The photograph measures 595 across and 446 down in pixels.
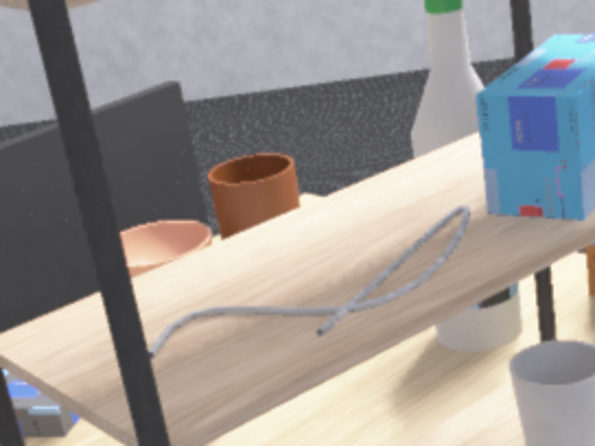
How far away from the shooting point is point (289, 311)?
695mm

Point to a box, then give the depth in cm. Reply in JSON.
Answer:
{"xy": [565, 125], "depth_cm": 73.8}

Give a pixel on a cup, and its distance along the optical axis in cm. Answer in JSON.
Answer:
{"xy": [563, 416], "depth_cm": 81.7}

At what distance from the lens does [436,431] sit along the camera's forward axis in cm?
96.2

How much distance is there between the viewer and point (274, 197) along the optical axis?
4.300ft

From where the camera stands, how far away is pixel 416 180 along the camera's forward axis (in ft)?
2.836
